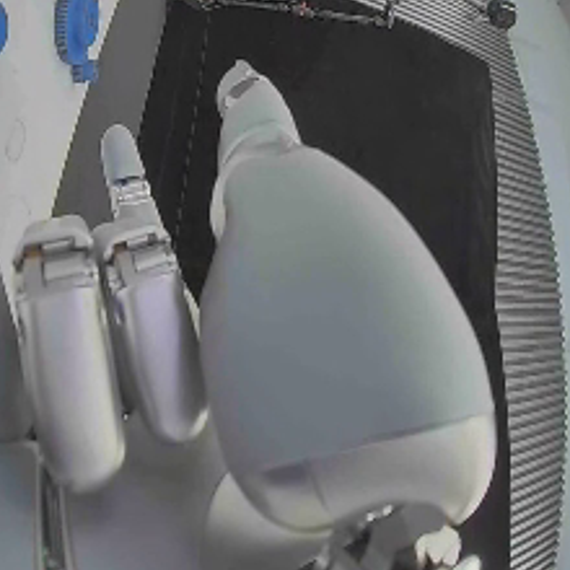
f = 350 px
What's the range from the camera to the surface at (x=53, y=16) (cm)? Just the number.
18.0
How far off is the surface at (x=307, y=81) from whoever took this picture (cm)? Just the number.
104.4
Could you check which is nearer to the camera, the surface at (x=431, y=11) or the surface at (x=307, y=86)?
surface at (x=307, y=86)
Is the surface at (x=501, y=371) more distant from the camera than 90 cm? True or false?
true
From where the camera is, is the surface at (x=141, y=79) the more distant one compared to the surface at (x=408, y=89)? True or false?
false
Please compute the straight-line distance between the surface at (x=307, y=81) and the surface at (x=141, y=79). Report lengths in cm. Just the number.
66.1
